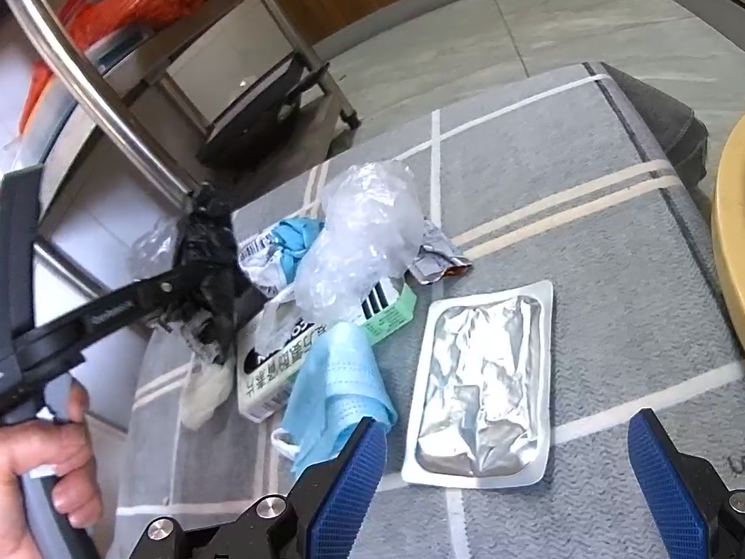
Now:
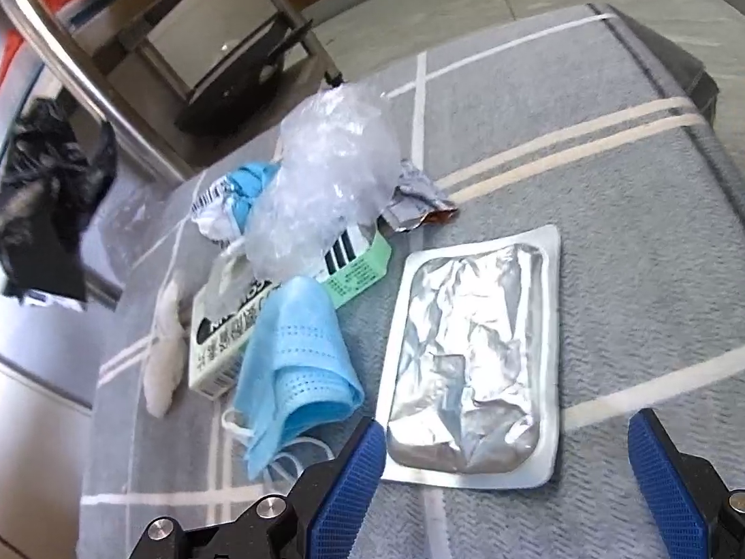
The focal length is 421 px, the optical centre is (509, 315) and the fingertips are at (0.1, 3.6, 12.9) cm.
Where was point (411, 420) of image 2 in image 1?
[436, 436]
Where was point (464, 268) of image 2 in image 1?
[478, 315]
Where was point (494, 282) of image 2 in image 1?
[501, 327]
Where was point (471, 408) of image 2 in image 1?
[484, 426]
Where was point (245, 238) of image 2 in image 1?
[293, 288]
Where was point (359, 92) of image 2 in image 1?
[388, 167]
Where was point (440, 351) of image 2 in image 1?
[460, 382]
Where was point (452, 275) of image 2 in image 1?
[468, 321]
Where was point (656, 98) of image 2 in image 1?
[639, 162]
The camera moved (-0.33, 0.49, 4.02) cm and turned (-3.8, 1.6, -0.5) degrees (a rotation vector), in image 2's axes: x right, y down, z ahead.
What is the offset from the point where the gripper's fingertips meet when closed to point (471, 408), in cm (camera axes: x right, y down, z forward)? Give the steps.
Same point in image 1: (484, 426)
Lens distortion: too large to triangulate
Depth ≈ 13.0 cm
Right of the camera = (x − centre x) × depth ÷ focal length = (471 − 509) × 13.0 ÷ 421 = -1.2 cm
Down from the camera = (y − centre y) × depth ÷ focal length = (408 − 315) × 13.0 ÷ 421 = 2.9 cm
Offset = (right, down, depth) − fingertips = (-1.2, 2.9, 13.0) − (0.1, 3.6, 12.9) = (-1.3, -0.7, 0.1) cm
Would the fingertips close on that exact spot? yes
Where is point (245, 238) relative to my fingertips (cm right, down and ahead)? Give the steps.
Same point in image 1: (293, 288)
Lens distortion: too large to triangulate
Depth ≈ 15.2 cm
Right of the camera ≈ -11.3 cm
Down from the camera ≈ -3.2 cm
Offset = (right, down, depth) − fingertips = (-11.3, -3.2, 15.2) − (0.1, 3.6, 12.9) = (-11.4, -6.8, 2.3) cm
Would the fingertips close on that exact spot? no
